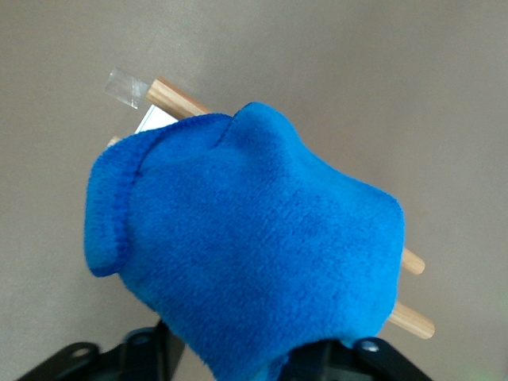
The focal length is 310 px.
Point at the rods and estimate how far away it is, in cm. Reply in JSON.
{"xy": [171, 95], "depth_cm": 16.2}
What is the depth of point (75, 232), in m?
0.249
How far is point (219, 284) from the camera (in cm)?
10.6
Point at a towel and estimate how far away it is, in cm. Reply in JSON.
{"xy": [245, 246], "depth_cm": 10.9}
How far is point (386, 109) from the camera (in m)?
0.345
